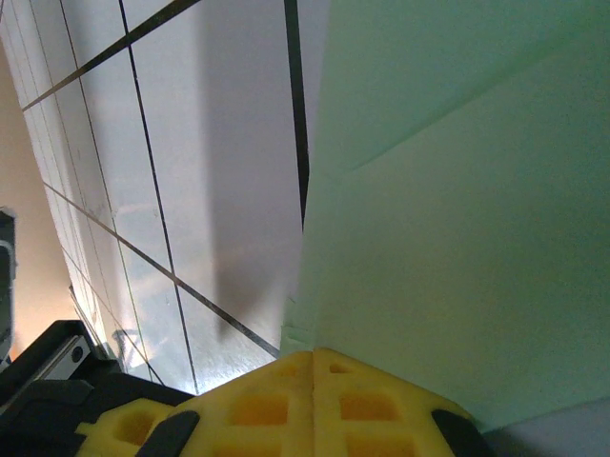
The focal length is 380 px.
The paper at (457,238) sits 5.7 centimeters from the camera.
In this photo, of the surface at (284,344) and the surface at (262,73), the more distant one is the surface at (284,344).
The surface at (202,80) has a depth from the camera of 10.6 centimeters.
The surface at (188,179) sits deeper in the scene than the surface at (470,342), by 7.1 centimeters.
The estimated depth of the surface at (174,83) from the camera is 12.0 centimeters.
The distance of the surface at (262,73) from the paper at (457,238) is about 5.6 centimeters.
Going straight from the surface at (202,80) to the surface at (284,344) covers 7.8 centimeters.
